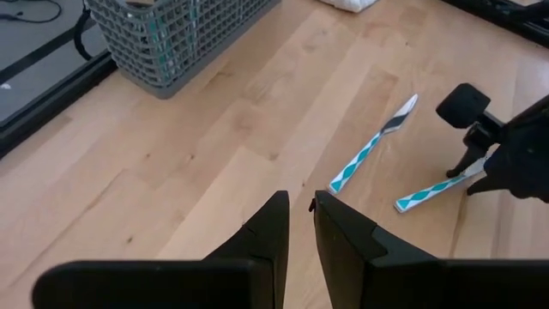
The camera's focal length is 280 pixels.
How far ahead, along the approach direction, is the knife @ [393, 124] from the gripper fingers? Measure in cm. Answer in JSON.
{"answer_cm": 29.9}
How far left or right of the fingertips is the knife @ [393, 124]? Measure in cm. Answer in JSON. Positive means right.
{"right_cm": 15.8}
